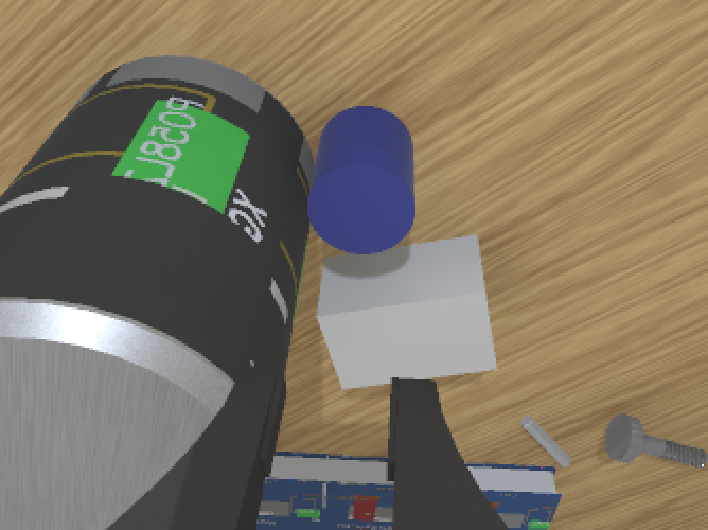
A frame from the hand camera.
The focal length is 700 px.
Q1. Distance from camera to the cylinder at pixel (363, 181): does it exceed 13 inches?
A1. nope

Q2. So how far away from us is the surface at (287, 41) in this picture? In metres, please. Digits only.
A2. 0.196

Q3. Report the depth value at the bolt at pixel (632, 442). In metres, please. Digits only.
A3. 0.271

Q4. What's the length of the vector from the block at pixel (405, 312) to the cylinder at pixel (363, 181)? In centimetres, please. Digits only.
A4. 5.1

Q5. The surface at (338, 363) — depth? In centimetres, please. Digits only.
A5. 23.1

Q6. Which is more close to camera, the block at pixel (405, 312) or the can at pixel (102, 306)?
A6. can

